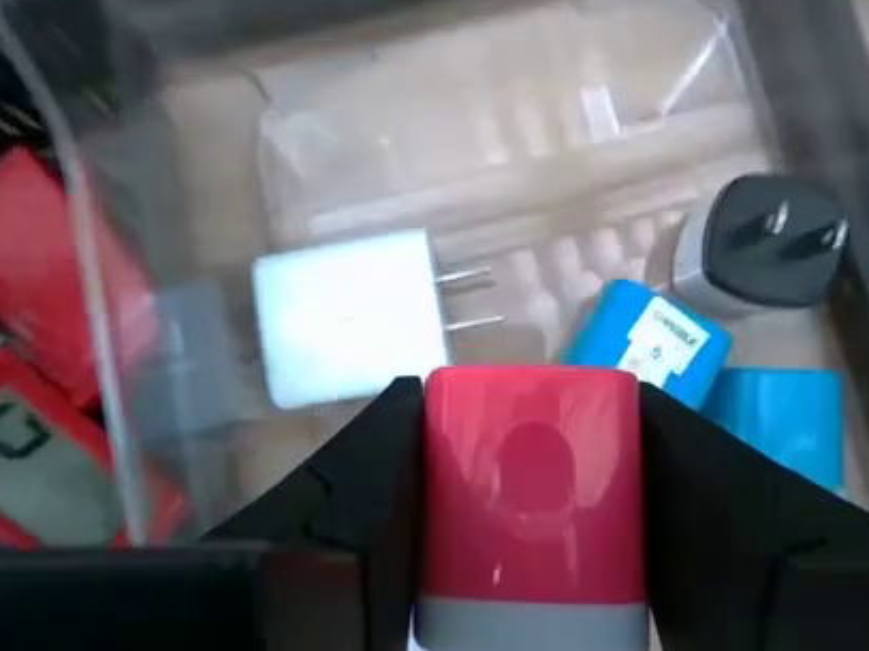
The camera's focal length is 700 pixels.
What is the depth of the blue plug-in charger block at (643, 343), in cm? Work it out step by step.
True size ≈ 3.2 cm
Opposite edges: (590, 316), (713, 380)
Size in pixels = sqrt((713 - 590)^2 + (380 - 316)^2) = 139 px
Depth = focal length * true size / size in pixels = 700 * 3.2 / 139 = 16.1 cm
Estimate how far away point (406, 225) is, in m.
0.204
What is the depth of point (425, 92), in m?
0.208
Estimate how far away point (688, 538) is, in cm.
7.8
